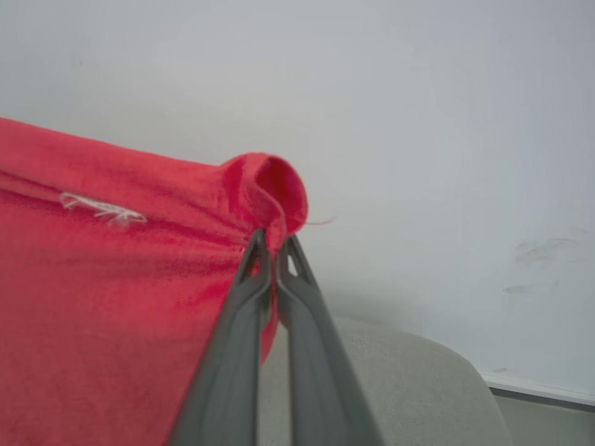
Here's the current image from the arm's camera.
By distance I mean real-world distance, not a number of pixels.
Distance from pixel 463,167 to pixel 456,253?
15.9 cm.
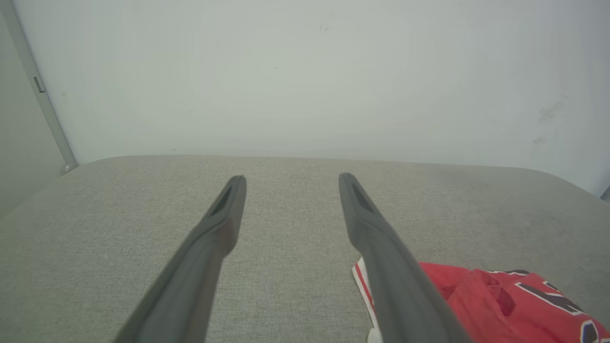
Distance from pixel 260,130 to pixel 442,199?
45.1 cm.
